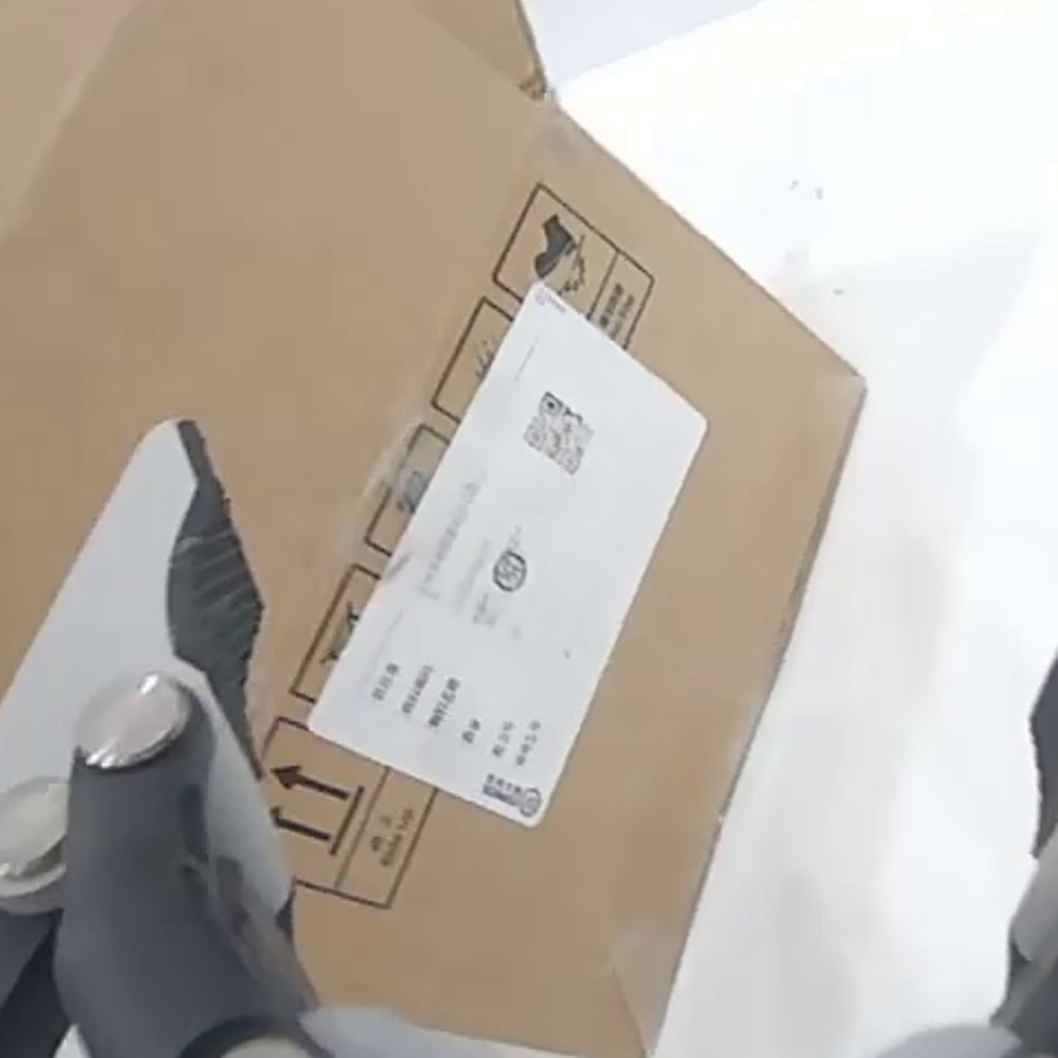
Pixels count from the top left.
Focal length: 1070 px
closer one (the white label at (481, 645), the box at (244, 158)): the box
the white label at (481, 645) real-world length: 0.129 m
